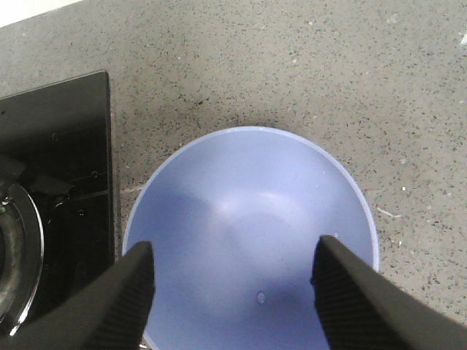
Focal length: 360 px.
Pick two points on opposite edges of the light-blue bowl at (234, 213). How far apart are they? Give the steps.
Actual span ≈ 15.1 cm
Edges: (125, 238), (376, 238)
Span in the image = 376 - 125 = 251 px
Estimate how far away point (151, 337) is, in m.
0.21
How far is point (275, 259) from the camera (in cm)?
26.5
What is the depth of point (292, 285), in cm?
25.4
